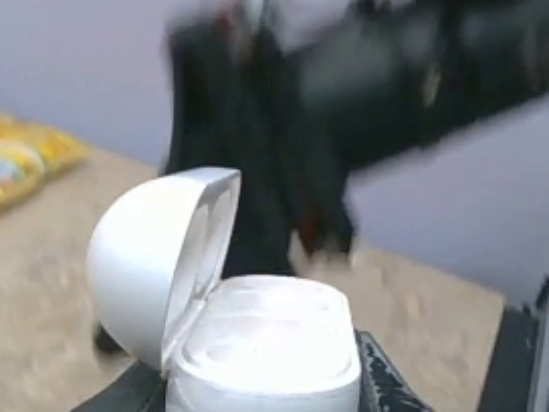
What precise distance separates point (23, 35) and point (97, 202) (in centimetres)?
28.7

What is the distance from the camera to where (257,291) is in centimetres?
12.9

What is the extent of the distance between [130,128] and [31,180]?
0.20m

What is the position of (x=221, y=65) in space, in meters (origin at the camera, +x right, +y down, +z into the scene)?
(-0.016, -0.042, 0.240)

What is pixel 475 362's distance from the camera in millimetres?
611

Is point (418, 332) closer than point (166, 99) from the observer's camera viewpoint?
Yes

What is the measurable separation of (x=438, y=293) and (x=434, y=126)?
46.0 cm

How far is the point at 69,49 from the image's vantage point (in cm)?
88.5

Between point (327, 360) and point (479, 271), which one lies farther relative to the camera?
point (479, 271)

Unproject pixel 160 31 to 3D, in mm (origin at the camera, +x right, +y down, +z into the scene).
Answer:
(-118, -182, 834)

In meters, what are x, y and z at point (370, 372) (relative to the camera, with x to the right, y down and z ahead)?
(0.014, 0.025, 0.117)

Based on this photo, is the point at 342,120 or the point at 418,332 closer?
the point at 342,120

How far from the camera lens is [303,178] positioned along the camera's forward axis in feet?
0.85

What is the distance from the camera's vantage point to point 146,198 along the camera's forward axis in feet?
0.36

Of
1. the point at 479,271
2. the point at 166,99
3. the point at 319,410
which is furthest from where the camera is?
the point at 166,99

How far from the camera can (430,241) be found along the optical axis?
79.7 centimetres

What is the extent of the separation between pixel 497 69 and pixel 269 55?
0.08 m

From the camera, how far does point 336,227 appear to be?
26.4cm

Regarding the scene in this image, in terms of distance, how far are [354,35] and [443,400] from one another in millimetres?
358

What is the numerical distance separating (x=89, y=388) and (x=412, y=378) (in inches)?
9.15

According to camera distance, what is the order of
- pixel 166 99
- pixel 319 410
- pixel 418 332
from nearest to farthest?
pixel 319 410 → pixel 418 332 → pixel 166 99

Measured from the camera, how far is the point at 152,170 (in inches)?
32.64

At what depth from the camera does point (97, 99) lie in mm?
888
